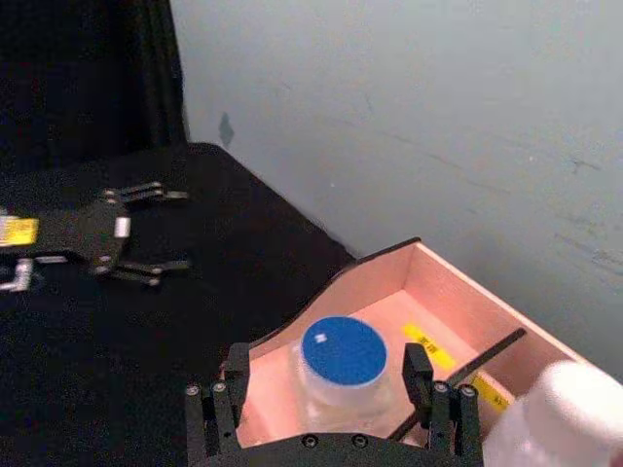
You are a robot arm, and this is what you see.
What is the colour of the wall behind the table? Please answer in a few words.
Light bluish grey
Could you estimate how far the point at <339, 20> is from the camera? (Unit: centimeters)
42.7
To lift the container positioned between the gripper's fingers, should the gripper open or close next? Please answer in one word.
Close
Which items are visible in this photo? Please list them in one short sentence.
The photo shows a pink box holding a blue-topped container, a white rounded object, a thin dark stick and yellow labels, along with a second robotic gripper on a black table.
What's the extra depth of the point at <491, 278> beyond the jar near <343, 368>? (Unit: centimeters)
15.1
